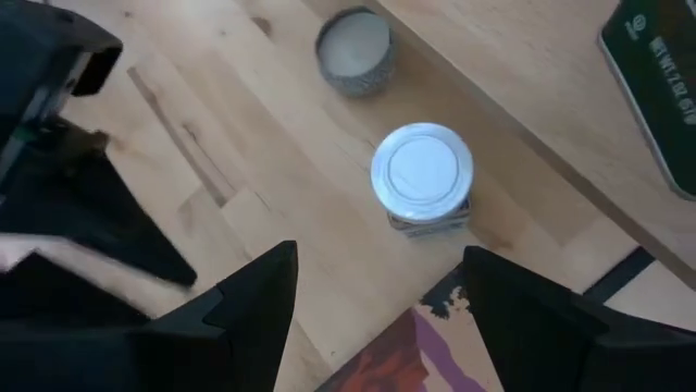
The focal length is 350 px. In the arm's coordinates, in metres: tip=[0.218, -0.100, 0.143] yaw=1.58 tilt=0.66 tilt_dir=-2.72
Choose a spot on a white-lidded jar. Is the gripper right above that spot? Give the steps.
White-lidded jar: at (421, 161)
Spot straight below the gripper: (428, 271)
Offset right in the picture: about 0.009 m
Offset up in the picture: about 0.044 m
Picture right, in the arm's axes = (cos(yaw), sin(yaw)) = (cos(1.58), sin(1.58)) = (-0.009, 1.000)
Picture up, in the arm's axes = (-sin(yaw), cos(yaw)) = (-1.000, -0.009)
Move = offset right * picture right + offset up * picture up = 0.009 * (-0.009, 1.000) + 0.044 * (-1.000, -0.009) = (-0.044, 0.009) m
New position = tip + move = (0.218, -0.100) + (-0.044, 0.009) = (0.174, -0.091) m
Distance to move = sqrt((-0.044)^2 + 0.009^2) = 0.045 m
Lined up (within 0.02 m)? 0.045 >= 0.02, so no
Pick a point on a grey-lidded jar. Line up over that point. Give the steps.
Grey-lidded jar: at (353, 45)
Spot straight below the gripper: (428, 271)
Offset right in the picture: about -0.041 m
Offset up in the picture: about 0.162 m
Picture right, in the arm's axes = (cos(yaw), sin(yaw)) = (cos(1.58), sin(1.58)) = (-0.009, 1.000)
Picture up, in the arm's axes = (-sin(yaw), cos(yaw)) = (-1.000, -0.009)
Move = offset right * picture right + offset up * picture up = -0.041 * (-0.009, 1.000) + 0.162 * (-1.000, -0.009) = (-0.162, -0.042) m
New position = tip + move = (0.218, -0.100) + (-0.162, -0.042) = (0.056, -0.142) m
Distance to move = sqrt((-0.162)^2 + (-0.042)^2) = 0.167 m
Lined up already (within 0.02 m)? 0.167 >= 0.02, so no
